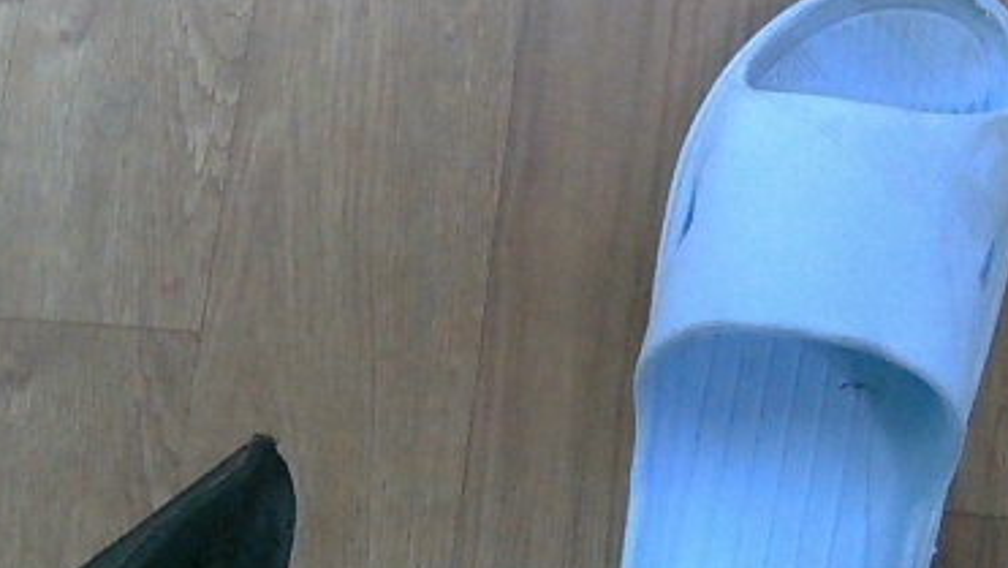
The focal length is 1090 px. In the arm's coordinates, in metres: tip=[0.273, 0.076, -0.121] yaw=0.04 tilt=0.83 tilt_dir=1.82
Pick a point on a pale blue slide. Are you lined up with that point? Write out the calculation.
Pale blue slide: pixel (737, 479)
Spot straight below the gripper: (800, 535)
Offset right in the picture ≈ -0.016 m
Offset up in the picture ≈ 0.015 m
Picture right, in the arm's axes = (cos(yaw), sin(yaw)) = (cos(0.04), sin(0.04)) = (0.999, 0.040)
Picture up, in the arm's axes = (-sin(yaw), cos(yaw)) = (-0.040, 0.999)
Move = offset right × picture right + offset up × picture up = -0.016 × (0.999, 0.040) + 0.015 × (-0.040, 0.999) = (-0.017, 0.014) m
New position = tip + move = (0.273, 0.076) + (-0.017, 0.014) = (0.256, 0.090) m
Distance to move = √((-0.017)² + 0.014²) = 0.022 m
Lined up (within 0.02 m)? 0.022 ≥ 0.02, so no
